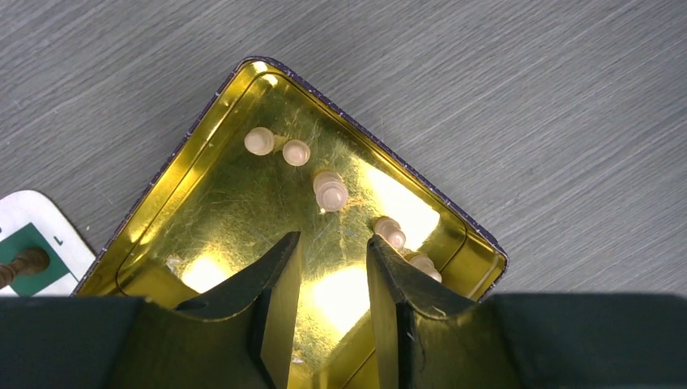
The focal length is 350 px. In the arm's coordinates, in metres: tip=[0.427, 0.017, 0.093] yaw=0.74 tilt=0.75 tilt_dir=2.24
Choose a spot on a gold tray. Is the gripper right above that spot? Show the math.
Gold tray: pixel (228, 198)
Going straight down, the gripper lands at: (326, 211)
Error right in the image ≈ -0.061 m
Error up in the image ≈ 0.010 m
Image right, in the arm's axes = (cos(yaw), sin(yaw)) = (cos(0.74), sin(0.74)) = (0.738, 0.674)
Image up, in the arm's axes = (-sin(yaw), cos(yaw)) = (-0.674, 0.738)
Move = error right * image right + error up * image up = -0.061 * (0.738, 0.674) + 0.010 * (-0.674, 0.738) = (-0.052, -0.034) m
New position = tip + move = (0.427, 0.017) + (-0.052, -0.034) = (0.375, -0.017) m
Distance to move = sqrt((-0.052)^2 + (-0.034)^2) = 0.062 m
Lined up (within 0.02 m)? 0.062 >= 0.02, so no
